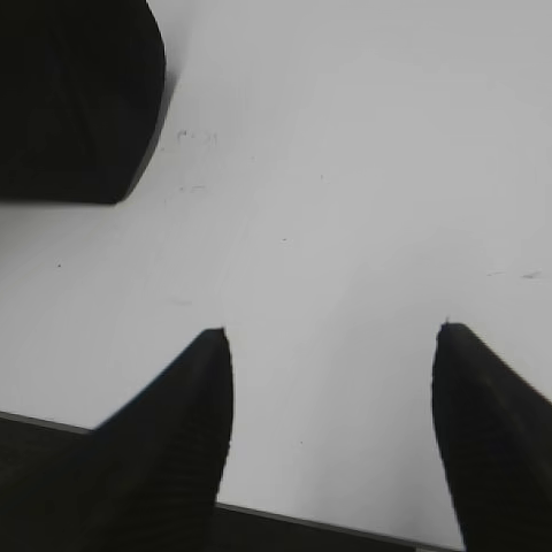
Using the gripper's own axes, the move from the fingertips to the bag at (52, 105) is 5.9in left, 0.8in up and 8.7in forward.
